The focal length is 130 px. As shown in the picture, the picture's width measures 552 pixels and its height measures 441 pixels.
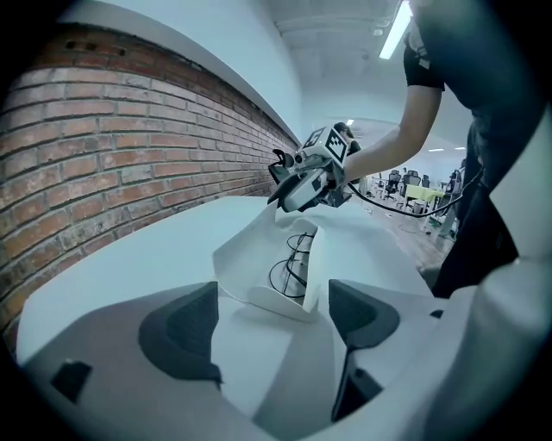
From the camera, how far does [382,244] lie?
19.5 centimetres

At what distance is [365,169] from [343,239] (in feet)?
0.50

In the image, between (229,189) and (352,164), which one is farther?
(229,189)

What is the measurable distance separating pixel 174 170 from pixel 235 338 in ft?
1.97

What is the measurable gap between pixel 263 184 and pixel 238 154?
451mm

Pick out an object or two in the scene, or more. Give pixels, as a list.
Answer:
- case [258, 257]

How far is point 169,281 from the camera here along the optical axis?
0.13 metres

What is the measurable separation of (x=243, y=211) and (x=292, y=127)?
181.8 cm

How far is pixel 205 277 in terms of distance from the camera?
0.14 meters

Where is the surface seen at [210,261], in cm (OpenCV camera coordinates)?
(-9.7, 6.1, 17.6)

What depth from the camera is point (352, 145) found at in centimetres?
24.2

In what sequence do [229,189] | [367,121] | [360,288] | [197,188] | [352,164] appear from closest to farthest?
[360,288] → [352,164] → [197,188] → [229,189] → [367,121]

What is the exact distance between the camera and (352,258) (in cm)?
17.0

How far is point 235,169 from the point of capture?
0.81 meters

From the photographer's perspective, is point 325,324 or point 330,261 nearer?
point 325,324

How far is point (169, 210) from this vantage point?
437 millimetres

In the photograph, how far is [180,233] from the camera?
0.26m

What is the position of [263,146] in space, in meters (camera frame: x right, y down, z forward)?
(-0.126, -0.712, 1.155)
